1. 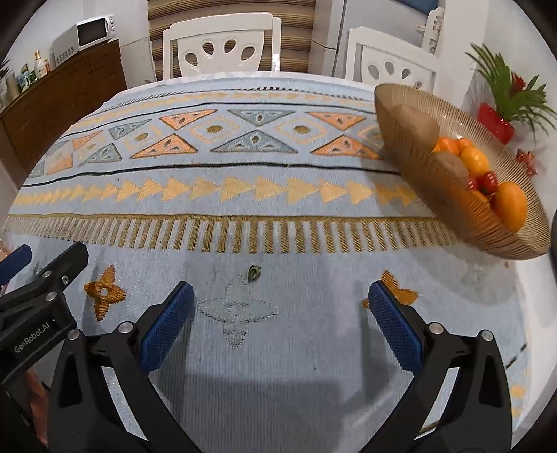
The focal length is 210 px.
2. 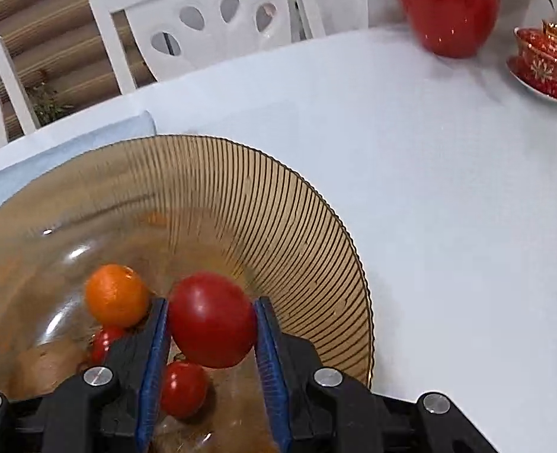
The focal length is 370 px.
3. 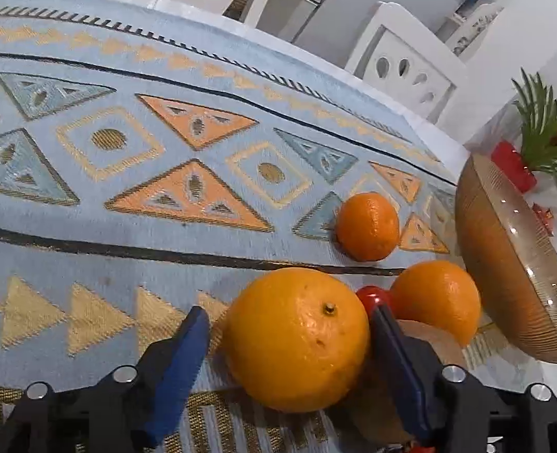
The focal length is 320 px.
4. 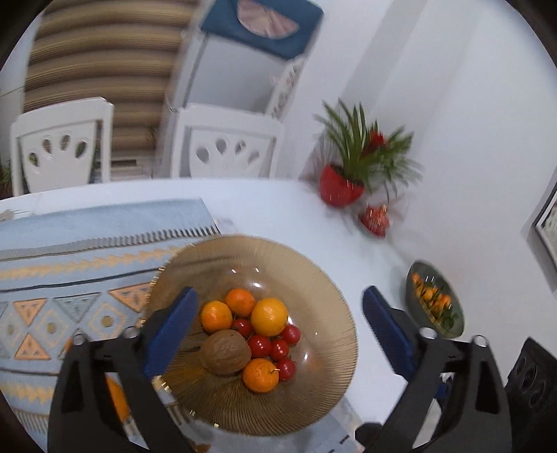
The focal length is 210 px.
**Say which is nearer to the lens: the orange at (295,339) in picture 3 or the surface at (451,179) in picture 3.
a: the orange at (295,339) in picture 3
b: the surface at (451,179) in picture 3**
a

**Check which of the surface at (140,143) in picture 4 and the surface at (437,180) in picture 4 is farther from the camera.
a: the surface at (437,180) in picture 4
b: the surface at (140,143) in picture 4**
b

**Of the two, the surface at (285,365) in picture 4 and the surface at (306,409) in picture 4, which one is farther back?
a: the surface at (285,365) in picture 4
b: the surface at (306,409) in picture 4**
a

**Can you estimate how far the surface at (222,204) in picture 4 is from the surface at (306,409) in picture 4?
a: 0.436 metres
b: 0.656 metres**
a

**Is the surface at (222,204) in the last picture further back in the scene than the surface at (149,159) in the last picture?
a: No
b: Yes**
a

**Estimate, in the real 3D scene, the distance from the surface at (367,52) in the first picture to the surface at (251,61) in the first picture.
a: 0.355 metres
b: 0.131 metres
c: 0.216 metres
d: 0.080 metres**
a

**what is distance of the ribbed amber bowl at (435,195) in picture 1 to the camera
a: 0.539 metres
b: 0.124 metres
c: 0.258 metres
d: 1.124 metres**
b

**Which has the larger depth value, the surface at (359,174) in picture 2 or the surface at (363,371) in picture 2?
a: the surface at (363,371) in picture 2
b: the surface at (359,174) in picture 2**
b

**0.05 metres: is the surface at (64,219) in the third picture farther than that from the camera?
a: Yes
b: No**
a

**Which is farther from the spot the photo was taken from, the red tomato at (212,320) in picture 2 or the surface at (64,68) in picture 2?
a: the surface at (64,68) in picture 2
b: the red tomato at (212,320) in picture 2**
a

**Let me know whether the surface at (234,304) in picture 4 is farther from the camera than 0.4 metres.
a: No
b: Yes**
a

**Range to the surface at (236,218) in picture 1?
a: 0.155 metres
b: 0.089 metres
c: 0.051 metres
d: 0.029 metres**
a

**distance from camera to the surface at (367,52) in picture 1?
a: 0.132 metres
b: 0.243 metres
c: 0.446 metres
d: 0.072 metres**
c

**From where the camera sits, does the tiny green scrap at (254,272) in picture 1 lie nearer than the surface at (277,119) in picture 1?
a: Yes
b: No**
a

